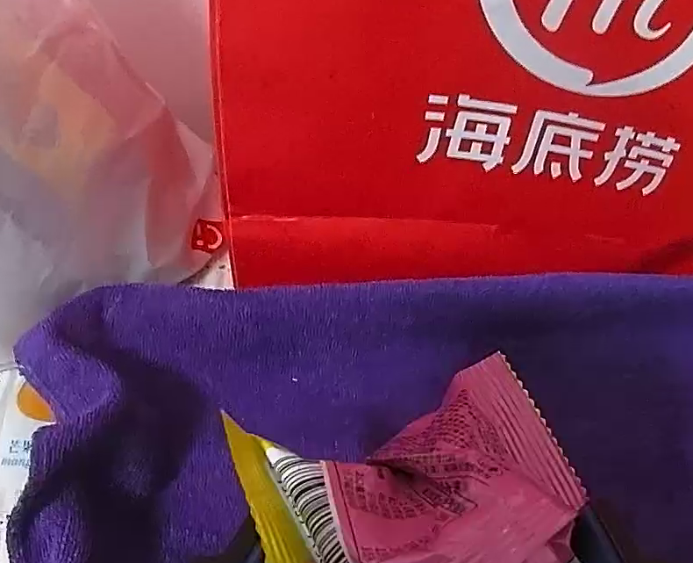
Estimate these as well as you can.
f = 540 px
less depth (the pink snack packet at column 443, row 551 vs the purple towel at column 355, row 340) ... the pink snack packet
less depth (point column 628, row 328 vs the red paper bag at column 531, row 24) ... the red paper bag at column 531, row 24
less depth (point column 114, row 377 vs point column 655, row 179) ... point column 114, row 377
